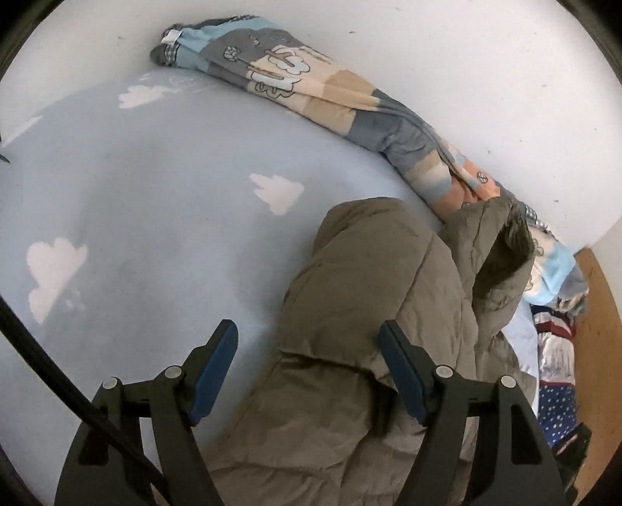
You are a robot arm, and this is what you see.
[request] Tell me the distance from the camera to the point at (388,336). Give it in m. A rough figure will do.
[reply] 0.10
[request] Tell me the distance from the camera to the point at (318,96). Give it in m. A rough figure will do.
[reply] 0.43
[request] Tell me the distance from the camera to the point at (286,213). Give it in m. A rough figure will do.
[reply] 0.30
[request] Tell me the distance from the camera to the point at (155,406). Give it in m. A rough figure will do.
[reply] 0.05
